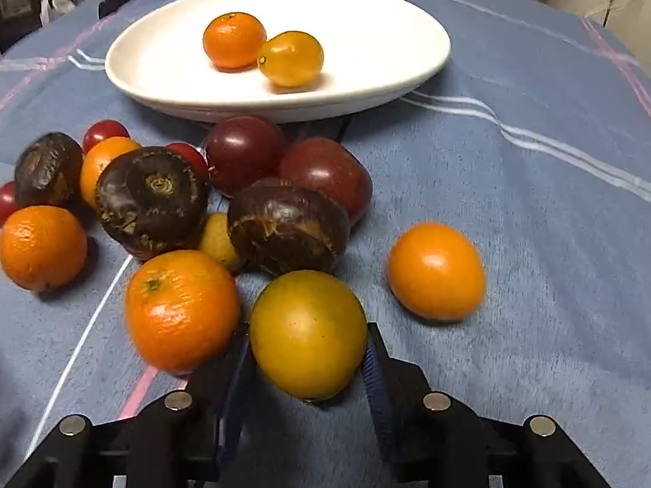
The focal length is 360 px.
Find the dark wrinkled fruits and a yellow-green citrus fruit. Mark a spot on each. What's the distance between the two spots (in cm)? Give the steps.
Dark wrinkled fruits: at (285, 228), depth ≈ 11.0 cm
Yellow-green citrus fruit: at (309, 334), depth ≈ 9.9 cm
Difference across the image ≈ 3.1 cm
Depth difference = 11.0 - 9.9 = 1.1 cm
Distance = sqrt(difference across the image^2 + depth difference^2) = sqrt(3.1^2 + 1.1^2) = 3.3 cm
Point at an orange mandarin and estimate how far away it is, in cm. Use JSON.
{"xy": [234, 40], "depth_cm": 21.1}
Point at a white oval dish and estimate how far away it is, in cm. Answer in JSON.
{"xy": [165, 54], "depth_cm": 25.6}
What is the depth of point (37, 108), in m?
0.236
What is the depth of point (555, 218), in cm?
16.3
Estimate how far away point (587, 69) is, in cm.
28.9
